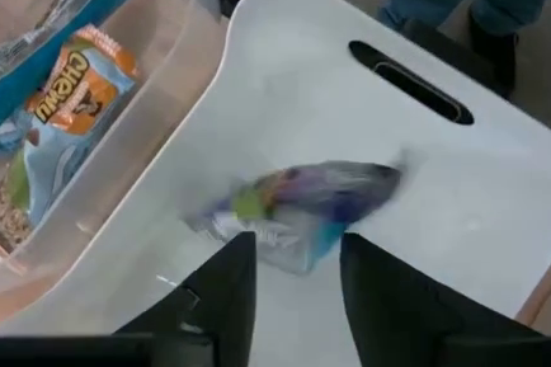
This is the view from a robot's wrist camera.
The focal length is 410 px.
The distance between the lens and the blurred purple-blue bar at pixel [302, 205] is 19 cm.
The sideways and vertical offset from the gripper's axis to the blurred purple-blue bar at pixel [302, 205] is 1 cm right and 2 cm down.
